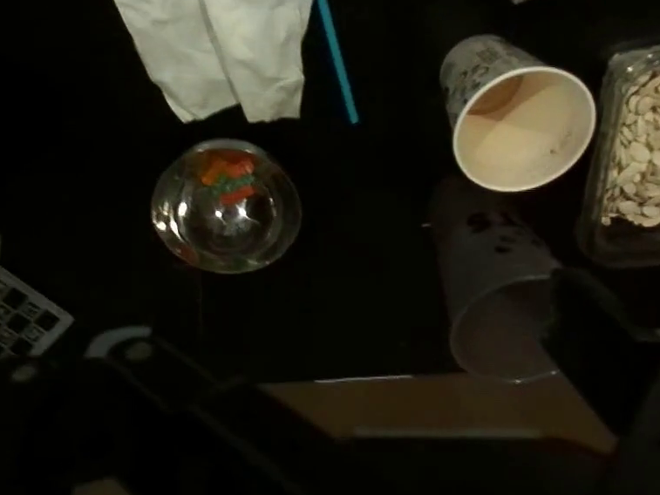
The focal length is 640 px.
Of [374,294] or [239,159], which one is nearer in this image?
[239,159]

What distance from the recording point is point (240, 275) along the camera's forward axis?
0.615m

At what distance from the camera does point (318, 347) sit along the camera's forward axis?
67.4 centimetres

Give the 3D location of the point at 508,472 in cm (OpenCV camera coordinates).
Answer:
(2.4, 3.1, 9.3)

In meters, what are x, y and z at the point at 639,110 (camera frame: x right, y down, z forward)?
(0.236, -0.107, 0.525)

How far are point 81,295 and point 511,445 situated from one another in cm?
58.6

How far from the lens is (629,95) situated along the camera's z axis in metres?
0.514

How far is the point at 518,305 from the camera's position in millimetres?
501

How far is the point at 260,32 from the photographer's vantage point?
1.600 feet

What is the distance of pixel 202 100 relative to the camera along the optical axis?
1.687 feet

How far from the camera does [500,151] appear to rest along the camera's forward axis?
0.498 m

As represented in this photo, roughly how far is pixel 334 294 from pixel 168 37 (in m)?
0.291

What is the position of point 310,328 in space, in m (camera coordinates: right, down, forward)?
(-0.021, 0.083, 0.659)

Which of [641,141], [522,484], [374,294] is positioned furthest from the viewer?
[374,294]

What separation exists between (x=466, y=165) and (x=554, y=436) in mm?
328

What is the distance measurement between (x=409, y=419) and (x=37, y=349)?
389 millimetres

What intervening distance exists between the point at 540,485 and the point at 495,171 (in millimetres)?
404

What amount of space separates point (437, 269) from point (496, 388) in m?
0.160

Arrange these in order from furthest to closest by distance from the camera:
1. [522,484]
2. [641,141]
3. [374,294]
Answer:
[374,294] → [641,141] → [522,484]

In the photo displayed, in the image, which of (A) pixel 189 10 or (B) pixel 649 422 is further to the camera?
(A) pixel 189 10

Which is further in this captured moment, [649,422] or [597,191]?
[597,191]

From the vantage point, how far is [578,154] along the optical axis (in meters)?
0.449

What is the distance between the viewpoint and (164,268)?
605 mm
